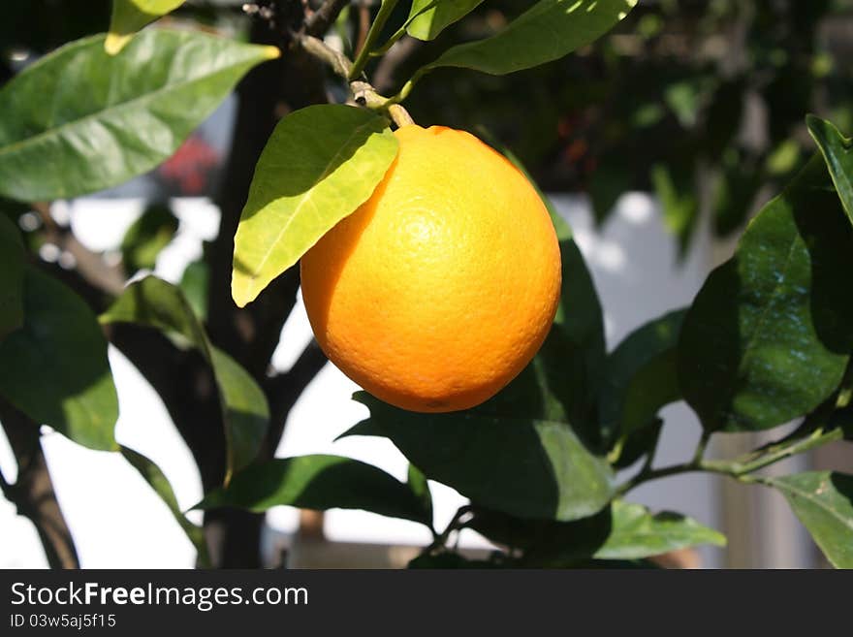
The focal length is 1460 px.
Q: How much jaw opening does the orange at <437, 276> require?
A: approx. 7.2 centimetres
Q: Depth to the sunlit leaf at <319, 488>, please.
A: approx. 50.0 centimetres
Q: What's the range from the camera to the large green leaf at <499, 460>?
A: approx. 46.4 centimetres
